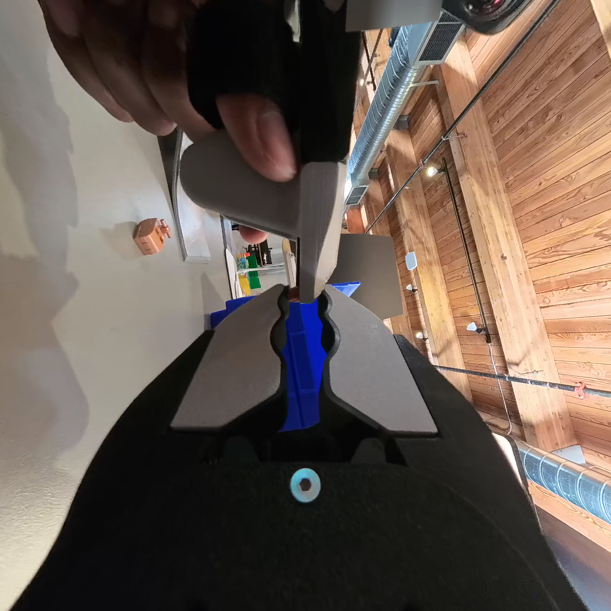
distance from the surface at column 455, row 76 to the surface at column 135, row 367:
394.3 cm
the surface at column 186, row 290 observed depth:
28.0 cm
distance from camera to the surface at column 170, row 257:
25.1 cm
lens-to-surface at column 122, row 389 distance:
14.5 cm
